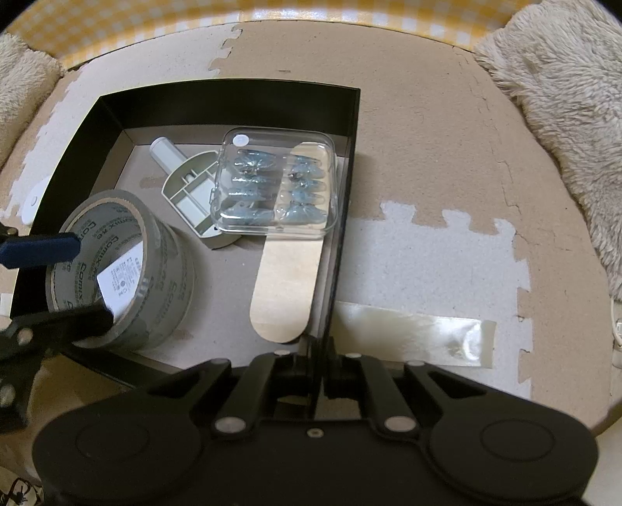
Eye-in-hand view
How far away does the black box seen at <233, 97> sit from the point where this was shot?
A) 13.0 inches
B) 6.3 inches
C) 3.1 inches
B
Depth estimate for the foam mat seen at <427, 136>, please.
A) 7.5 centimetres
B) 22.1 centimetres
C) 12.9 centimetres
B
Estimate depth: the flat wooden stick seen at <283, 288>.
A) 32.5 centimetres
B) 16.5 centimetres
B
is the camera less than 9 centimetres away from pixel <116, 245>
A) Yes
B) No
B
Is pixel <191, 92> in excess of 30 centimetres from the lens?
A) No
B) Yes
A
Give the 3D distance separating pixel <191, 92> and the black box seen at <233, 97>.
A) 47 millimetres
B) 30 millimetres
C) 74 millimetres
B
